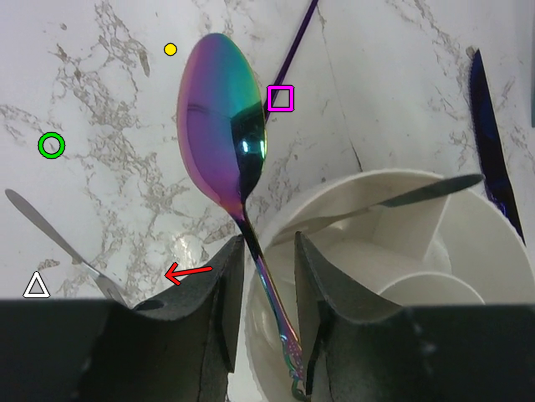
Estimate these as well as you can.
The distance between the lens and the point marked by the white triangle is 0.24 m.
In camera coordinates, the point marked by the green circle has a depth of 0.23 m.
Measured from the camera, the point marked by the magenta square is 0.25 m away.
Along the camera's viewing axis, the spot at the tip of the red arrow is 0.24 m out.
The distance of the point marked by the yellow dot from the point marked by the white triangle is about 0.20 m.
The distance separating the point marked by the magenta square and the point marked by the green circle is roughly 0.17 m.
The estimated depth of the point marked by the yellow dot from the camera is 0.24 m.
